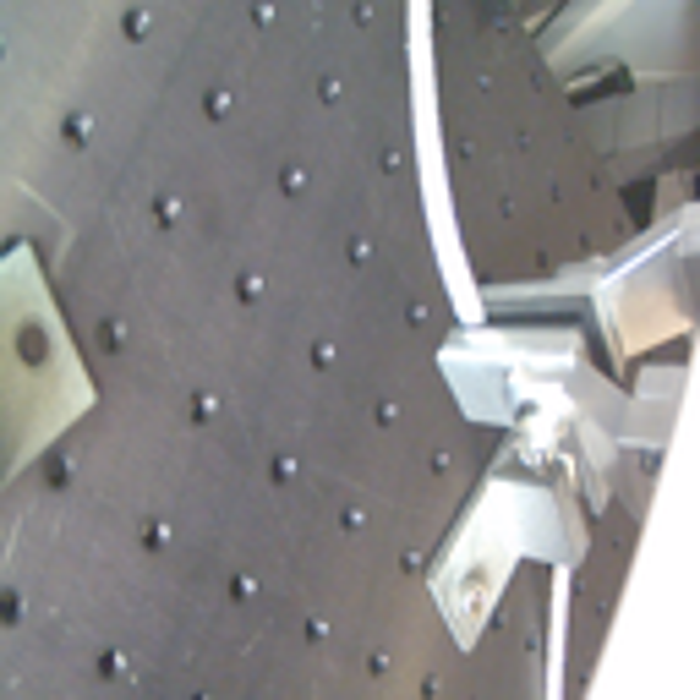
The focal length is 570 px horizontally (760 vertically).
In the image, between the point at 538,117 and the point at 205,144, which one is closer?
the point at 205,144

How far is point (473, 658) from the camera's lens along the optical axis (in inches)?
7.18

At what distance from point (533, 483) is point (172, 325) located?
0.368 feet

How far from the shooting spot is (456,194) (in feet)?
0.598

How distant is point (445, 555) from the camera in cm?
17.2

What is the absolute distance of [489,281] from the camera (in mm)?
192

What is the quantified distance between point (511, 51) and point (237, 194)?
0.414 feet

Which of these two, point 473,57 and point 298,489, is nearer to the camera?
point 298,489

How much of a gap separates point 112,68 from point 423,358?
106 millimetres

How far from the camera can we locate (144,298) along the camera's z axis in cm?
12.2

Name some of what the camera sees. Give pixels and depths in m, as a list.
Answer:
- bracket (505, 533): 0.187 m

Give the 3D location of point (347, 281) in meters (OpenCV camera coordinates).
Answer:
(0.001, -0.014, 0.155)

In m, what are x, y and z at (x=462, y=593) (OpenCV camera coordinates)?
(0.037, 0.058, 0.172)

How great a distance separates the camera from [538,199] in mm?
210

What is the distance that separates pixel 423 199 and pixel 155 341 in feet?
0.293

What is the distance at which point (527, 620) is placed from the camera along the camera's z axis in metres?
0.200

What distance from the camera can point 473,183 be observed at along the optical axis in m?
0.187

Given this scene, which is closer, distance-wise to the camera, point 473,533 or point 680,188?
point 473,533
